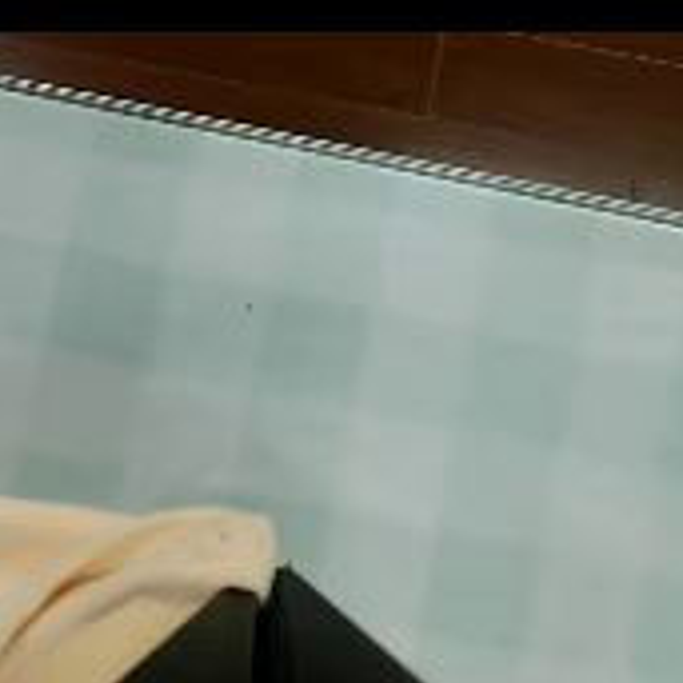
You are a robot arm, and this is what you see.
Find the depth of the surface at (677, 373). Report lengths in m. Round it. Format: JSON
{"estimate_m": 0.36}

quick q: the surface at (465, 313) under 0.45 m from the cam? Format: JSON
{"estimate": true}

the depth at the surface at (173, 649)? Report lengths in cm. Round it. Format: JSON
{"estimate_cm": 14}

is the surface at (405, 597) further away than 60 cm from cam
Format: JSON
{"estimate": false}

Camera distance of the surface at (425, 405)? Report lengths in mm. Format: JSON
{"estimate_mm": 349}

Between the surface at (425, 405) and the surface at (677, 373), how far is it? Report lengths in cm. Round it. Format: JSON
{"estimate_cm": 10}

